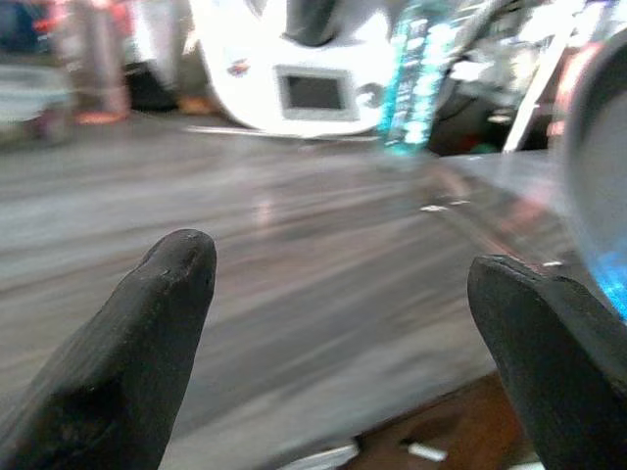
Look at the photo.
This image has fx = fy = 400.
For the point at (159, 62) versus the point at (261, 184), the deeper object is the point at (159, 62).
The vector from the point at (66, 37) to the point at (279, 370) has a length of 51 cm.
Weighing the point at (468, 66) against the point at (66, 37) for camera distance, the nearer is the point at (66, 37).
The distance from the camera to the point at (87, 23) is 49 cm.
In the real scene, the point at (87, 23) and the point at (159, 62) are separated by 14 cm, point to point.
